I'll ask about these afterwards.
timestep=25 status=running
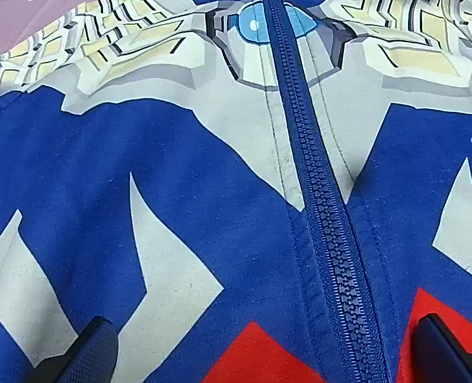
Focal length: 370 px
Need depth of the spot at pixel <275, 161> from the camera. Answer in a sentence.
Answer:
By my estimate, the spot at pixel <275, 161> is 15.0 cm from the camera.
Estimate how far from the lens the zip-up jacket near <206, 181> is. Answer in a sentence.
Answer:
Looking through the camera, the zip-up jacket near <206, 181> is about 14.5 cm away.
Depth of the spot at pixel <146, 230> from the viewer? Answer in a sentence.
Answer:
The camera depth at the spot at pixel <146, 230> is 13.3 cm.
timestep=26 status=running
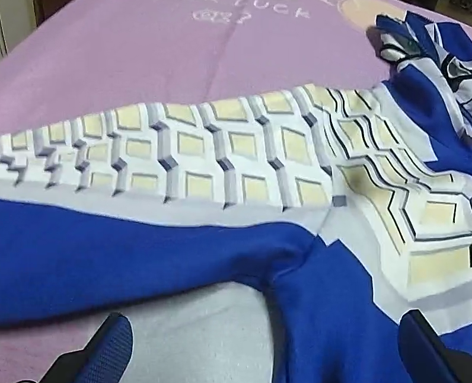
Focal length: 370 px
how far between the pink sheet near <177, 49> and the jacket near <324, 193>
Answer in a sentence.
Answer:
The distance from the pink sheet near <177, 49> to the jacket near <324, 193> is 18.9 cm.
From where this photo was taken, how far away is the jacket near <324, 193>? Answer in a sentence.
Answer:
The camera depth at the jacket near <324, 193> is 19.8 cm.
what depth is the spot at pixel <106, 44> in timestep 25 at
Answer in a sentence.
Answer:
By my estimate, the spot at pixel <106, 44> in timestep 25 is 21.7 cm from the camera.
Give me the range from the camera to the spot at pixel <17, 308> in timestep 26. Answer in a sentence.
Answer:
Looking through the camera, the spot at pixel <17, 308> in timestep 26 is about 13.2 cm away.
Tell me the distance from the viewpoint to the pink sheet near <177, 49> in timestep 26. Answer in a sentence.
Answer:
The depth of the pink sheet near <177, 49> in timestep 26 is 29.9 cm.
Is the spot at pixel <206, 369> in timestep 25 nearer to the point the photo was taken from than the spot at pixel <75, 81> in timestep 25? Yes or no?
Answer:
yes
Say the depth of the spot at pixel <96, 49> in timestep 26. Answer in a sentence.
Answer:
The range from the camera to the spot at pixel <96, 49> in timestep 26 is 28.8 cm.
